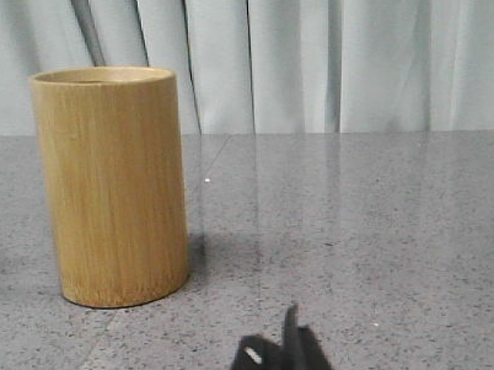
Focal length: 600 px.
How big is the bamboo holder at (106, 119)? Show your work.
Real size ≈ 15.0 cm
Opposite edges: (102, 68), (121, 307)
Size in pixels = sqrt((121 - 102)^2 + (307 - 68)^2) = 240 px
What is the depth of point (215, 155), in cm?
68.1
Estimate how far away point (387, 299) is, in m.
0.353
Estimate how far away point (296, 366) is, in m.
0.097
